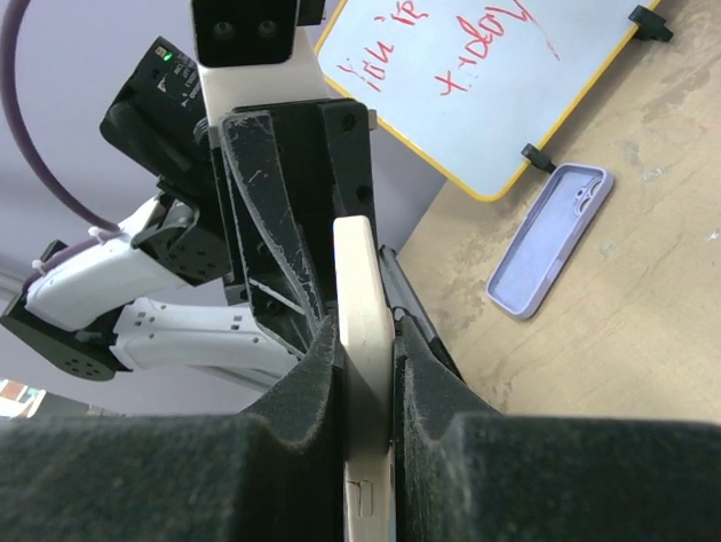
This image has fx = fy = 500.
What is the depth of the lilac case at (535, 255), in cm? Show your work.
Real size ≈ 15.3 cm
Opposite edges: (503, 308), (590, 167)
Size in pixels = √((590 − 503)² + (308 − 167)²) = 166 px
Distance from the camera = focal length × real size / size in pixels = 500 × 15.3 / 166 = 46.1 cm
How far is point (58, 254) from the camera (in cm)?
44.3
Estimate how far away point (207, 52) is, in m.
0.208
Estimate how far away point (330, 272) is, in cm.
24.5
